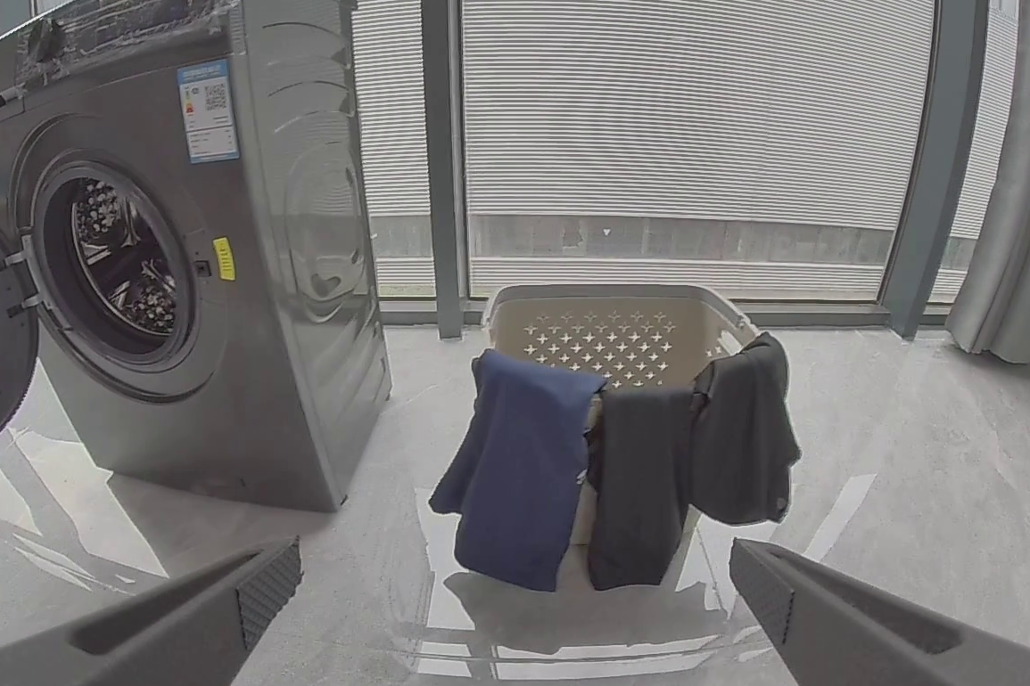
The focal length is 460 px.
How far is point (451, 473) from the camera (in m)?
0.61
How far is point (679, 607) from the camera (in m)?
0.58
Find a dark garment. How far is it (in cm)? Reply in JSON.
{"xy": [641, 452], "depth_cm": 53.4}
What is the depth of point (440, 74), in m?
0.98
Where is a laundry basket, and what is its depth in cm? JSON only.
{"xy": [636, 333], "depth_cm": 77.9}
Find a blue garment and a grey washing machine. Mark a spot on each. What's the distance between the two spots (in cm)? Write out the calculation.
Blue garment: at (516, 470), depth ≈ 53.3 cm
Grey washing machine: at (166, 134), depth ≈ 44.5 cm
Difference in the image plane ≈ 56.7 cm
Depth difference = 53.3 − 44.5 = 8.8 cm
Total distance = √(difference in the image plane² + depth difference²) = √(56.7² + 8.8²) = 57.4 cm
